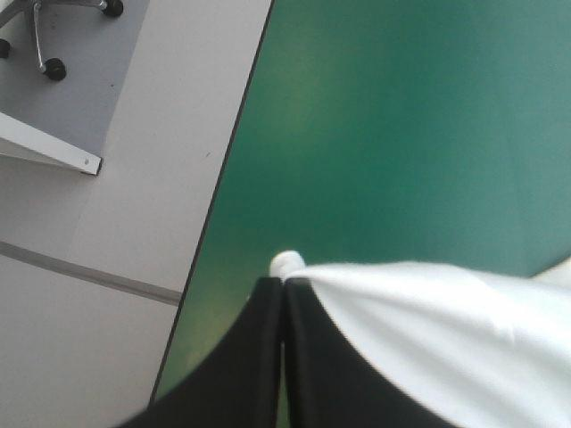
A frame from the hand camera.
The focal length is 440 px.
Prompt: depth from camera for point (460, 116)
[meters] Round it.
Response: Somewhere near 0.24 m.

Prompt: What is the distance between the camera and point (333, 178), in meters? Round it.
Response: Depth: 0.25 m.

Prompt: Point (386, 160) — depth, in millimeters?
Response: The camera is 249 mm from point (386, 160).

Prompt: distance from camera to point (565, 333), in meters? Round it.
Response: Estimated at 0.20 m.

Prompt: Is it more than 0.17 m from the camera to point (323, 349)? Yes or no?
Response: no

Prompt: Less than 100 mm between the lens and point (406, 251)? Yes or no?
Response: no

